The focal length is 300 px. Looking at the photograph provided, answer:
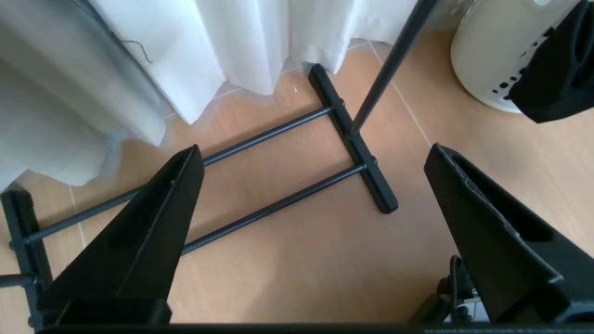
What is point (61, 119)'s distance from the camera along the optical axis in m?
0.549

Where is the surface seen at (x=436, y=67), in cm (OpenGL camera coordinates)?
(38.6, 27.4, -81.4)

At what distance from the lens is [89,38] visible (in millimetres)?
410

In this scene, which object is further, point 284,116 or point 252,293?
point 284,116

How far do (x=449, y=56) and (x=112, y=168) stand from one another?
0.922m

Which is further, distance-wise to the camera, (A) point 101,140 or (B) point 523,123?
(B) point 523,123

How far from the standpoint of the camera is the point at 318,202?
706 mm

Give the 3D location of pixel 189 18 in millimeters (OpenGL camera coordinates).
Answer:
(-177, 254, -508)

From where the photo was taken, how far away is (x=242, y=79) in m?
0.696

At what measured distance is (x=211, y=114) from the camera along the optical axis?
75.8cm

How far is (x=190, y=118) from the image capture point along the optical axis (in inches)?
27.00

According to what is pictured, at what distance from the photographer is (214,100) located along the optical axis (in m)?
0.768

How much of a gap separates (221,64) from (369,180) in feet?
1.404

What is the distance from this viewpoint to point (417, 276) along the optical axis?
2.182 ft

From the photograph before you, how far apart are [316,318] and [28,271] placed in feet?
2.078

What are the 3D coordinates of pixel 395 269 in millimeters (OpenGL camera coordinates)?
(225, -226, -668)

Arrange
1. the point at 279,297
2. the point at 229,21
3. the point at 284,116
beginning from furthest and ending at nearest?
the point at 284,116
the point at 279,297
the point at 229,21

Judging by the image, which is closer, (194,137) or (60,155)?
(60,155)

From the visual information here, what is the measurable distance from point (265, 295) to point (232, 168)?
29.7 cm

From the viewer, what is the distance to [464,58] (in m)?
0.747

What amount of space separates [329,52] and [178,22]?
34.1 centimetres

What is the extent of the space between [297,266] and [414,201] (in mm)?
312

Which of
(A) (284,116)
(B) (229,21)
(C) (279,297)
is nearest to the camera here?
(B) (229,21)
